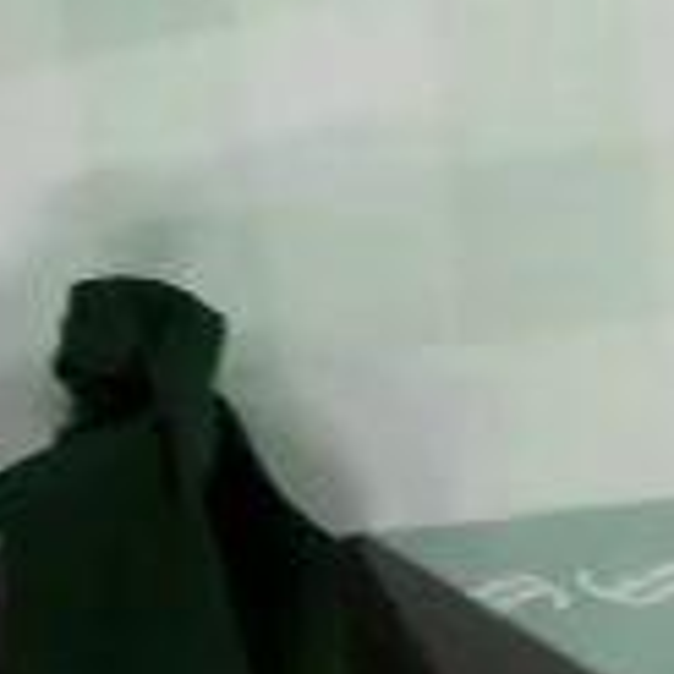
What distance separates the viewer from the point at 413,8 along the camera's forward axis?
0.868ft

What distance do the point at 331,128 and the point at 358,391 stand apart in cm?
5.8

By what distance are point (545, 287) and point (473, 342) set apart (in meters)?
0.019

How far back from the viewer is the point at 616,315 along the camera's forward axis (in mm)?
269

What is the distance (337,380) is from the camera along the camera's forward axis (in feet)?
0.919

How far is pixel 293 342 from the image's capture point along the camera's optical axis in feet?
0.919

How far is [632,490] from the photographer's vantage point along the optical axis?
0.275 m

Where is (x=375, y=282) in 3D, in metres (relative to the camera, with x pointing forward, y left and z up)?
(0.275, -0.008, 0.012)

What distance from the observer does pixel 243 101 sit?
0.273 meters

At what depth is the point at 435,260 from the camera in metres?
0.272

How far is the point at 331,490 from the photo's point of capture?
0.285 metres

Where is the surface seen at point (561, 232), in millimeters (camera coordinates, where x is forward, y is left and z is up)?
(268, -46, 22)

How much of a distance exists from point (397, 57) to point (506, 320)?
60 mm

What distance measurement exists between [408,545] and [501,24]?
11.4 centimetres

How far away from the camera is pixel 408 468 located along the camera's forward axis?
0.281 metres

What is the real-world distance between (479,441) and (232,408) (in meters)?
0.055

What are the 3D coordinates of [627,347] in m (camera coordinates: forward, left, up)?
(0.270, -0.059, -0.002)
